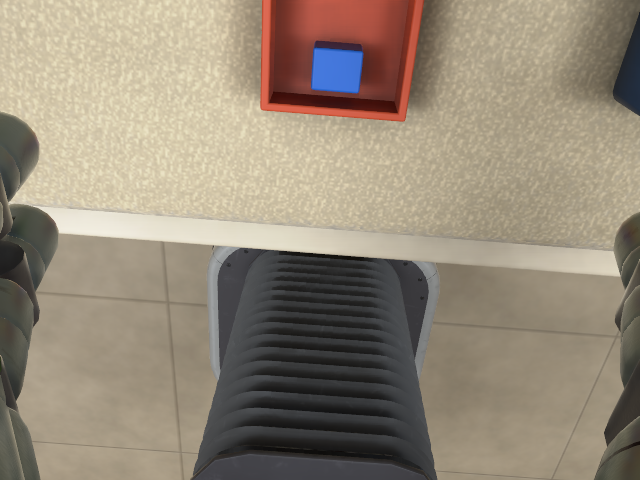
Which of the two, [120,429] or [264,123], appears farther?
[120,429]

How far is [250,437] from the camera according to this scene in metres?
0.647

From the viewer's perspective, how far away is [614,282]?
4.500 feet

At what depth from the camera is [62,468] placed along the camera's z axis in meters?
1.809

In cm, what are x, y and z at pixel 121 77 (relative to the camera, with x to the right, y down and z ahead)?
(-14.5, -11.9, 39.9)

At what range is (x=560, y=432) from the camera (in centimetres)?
165.2

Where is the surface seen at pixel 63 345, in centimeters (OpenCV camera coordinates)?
(-72.1, 29.7, 153.3)

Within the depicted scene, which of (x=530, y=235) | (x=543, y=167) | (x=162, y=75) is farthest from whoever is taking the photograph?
(x=530, y=235)

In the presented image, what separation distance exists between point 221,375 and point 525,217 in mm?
523

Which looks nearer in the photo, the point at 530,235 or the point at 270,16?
the point at 270,16

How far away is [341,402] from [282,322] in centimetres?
19.1

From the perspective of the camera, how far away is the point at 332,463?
0.614m

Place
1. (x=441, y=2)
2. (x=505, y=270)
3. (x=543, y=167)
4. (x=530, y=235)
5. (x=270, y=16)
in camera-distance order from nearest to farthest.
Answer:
(x=270, y=16)
(x=441, y=2)
(x=543, y=167)
(x=530, y=235)
(x=505, y=270)

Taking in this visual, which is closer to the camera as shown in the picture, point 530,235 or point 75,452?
point 530,235

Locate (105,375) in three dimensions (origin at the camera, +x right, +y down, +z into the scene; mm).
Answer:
(-625, 395, 1587)

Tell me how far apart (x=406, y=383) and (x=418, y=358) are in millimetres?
433

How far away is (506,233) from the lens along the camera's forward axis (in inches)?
17.93

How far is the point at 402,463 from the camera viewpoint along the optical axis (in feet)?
2.056

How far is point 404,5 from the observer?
363 millimetres

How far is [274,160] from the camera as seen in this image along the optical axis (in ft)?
1.404

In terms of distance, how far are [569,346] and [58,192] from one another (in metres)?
1.405

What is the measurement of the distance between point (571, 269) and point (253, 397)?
41.0 cm

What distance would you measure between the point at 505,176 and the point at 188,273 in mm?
1089
